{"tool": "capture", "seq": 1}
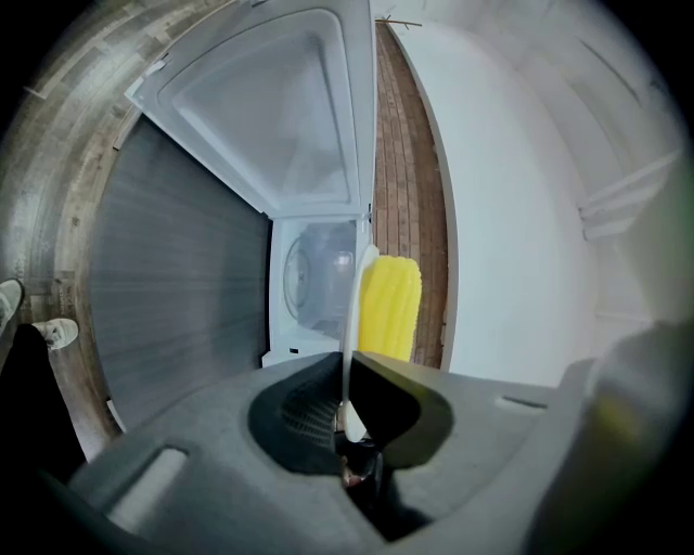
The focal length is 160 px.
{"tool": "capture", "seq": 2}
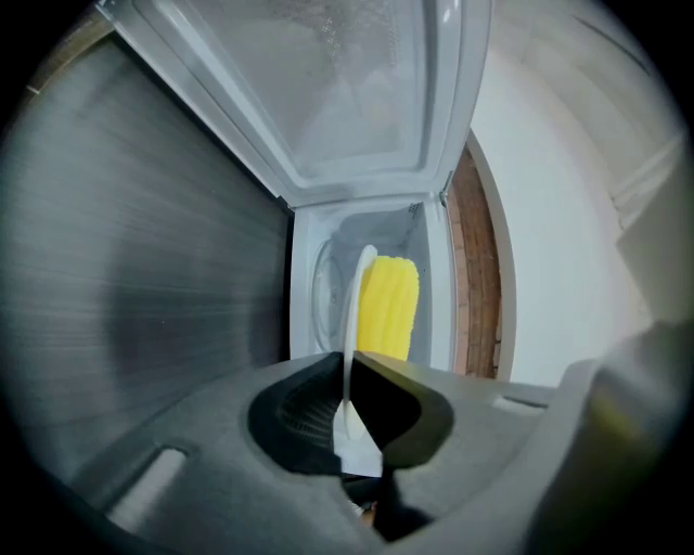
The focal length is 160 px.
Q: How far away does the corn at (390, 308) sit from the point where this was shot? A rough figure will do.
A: 13 cm
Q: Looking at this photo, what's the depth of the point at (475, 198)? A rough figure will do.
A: 62 cm
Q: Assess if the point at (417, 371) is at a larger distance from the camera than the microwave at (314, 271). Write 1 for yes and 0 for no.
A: 0
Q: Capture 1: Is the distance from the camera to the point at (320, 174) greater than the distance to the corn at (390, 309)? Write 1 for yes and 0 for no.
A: 1
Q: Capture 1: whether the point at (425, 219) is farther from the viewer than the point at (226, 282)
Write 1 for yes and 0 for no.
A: 1
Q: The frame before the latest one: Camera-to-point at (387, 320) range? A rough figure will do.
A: 13 cm
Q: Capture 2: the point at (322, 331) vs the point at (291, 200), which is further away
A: the point at (322, 331)
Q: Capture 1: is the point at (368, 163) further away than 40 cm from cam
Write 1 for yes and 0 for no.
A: 0
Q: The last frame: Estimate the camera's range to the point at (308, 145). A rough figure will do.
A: 14 cm
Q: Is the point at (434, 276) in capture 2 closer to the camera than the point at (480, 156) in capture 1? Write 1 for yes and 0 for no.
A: 1
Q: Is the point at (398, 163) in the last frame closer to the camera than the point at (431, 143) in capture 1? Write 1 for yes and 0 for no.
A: 1
